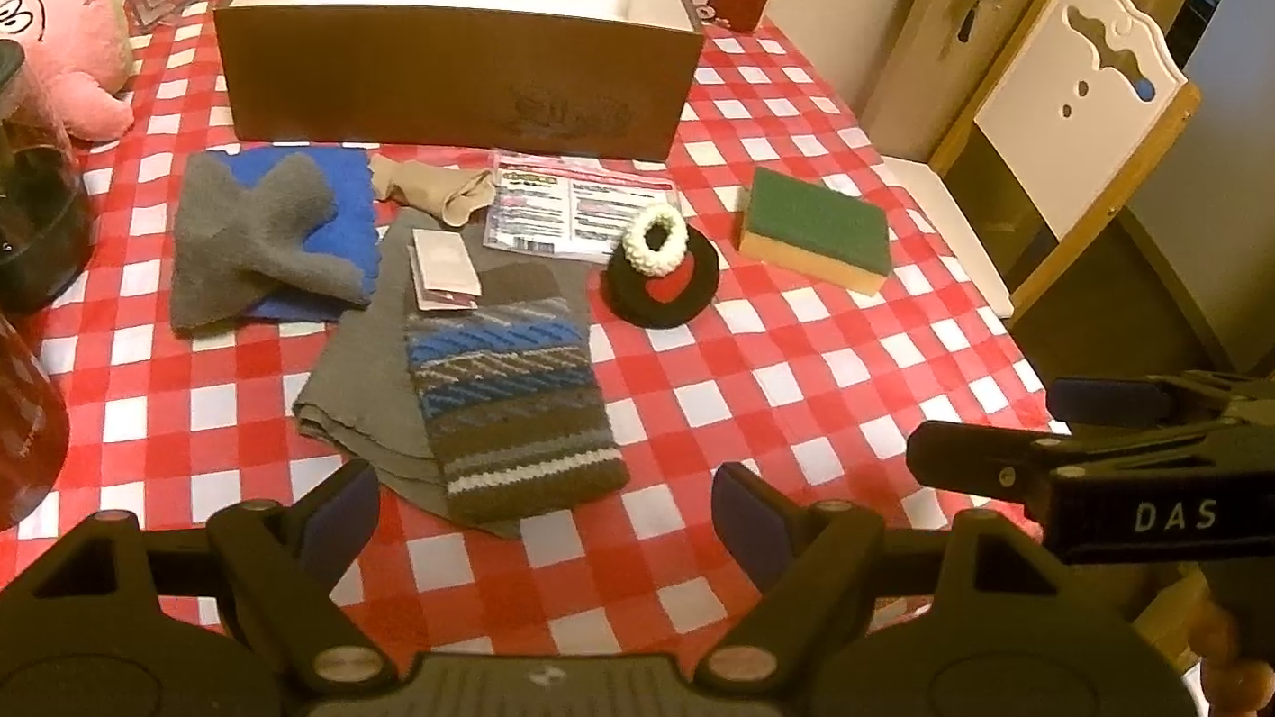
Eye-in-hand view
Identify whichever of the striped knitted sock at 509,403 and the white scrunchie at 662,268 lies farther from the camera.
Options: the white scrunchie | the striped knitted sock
the white scrunchie
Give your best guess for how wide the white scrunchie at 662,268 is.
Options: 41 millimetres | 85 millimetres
41 millimetres
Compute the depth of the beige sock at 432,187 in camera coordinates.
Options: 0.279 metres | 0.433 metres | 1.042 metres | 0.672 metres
0.433 metres
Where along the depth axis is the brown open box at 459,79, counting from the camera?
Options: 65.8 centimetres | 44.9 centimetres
44.9 centimetres
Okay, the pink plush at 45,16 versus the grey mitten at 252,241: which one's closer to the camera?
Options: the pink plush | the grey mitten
the grey mitten
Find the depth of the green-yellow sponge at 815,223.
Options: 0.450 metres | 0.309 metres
0.450 metres
